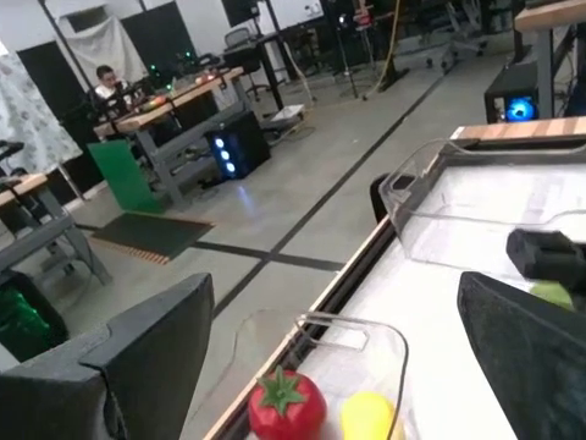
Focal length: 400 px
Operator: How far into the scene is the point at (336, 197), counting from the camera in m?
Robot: Approx. 2.64 m
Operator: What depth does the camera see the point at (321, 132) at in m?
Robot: Approx. 3.90 m
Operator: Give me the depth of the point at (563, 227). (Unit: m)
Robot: Approx. 0.50 m
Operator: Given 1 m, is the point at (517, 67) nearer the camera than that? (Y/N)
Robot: N
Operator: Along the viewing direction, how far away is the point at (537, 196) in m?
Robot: Approx. 0.57 m
